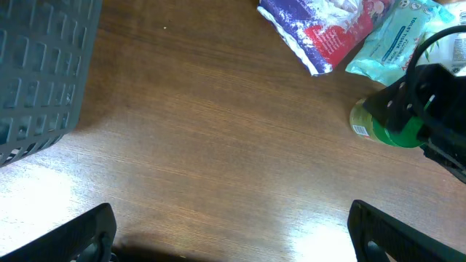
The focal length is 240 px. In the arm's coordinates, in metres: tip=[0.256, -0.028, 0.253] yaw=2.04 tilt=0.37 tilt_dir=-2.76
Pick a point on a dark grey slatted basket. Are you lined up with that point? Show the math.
Dark grey slatted basket: at (47, 26)
Where the gripper would land: (226, 139)
Error right in the image: about -0.177 m
Error up in the image: about 0.124 m
Image right, in the arm's axes = (cos(yaw), sin(yaw)) = (cos(2.04), sin(2.04)) = (-0.452, 0.892)
Image up, in the arm's axes = (-sin(yaw), cos(yaw)) = (-0.892, -0.452)
Move = error right * image right + error up * image up = -0.177 * (-0.452, 0.892) + 0.124 * (-0.892, -0.452) = (-0.031, -0.214) m
Goal = tip + move = (0.256, -0.028) + (-0.031, -0.214) = (0.225, -0.242) m
Length of the move = sqrt((-0.031)^2 + (-0.214)^2) = 0.216 m
Lined up (within 0.02 m)? 0.216 >= 0.02, so no
